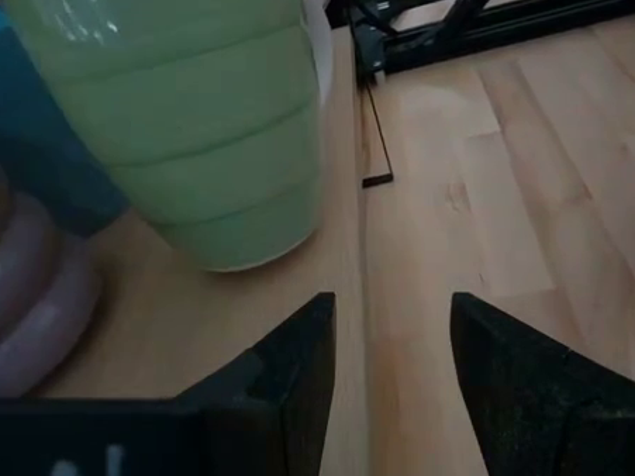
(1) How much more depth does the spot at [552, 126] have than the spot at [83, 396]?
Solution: 23.9 centimetres.
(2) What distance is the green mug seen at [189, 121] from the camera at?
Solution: 13.6 centimetres.
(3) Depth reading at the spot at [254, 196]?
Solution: 15.6 centimetres.
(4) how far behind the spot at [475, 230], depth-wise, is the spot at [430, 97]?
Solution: 15.1 centimetres.
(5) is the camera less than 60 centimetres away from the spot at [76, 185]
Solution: Yes.
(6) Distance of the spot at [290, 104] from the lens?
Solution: 14.4 centimetres.
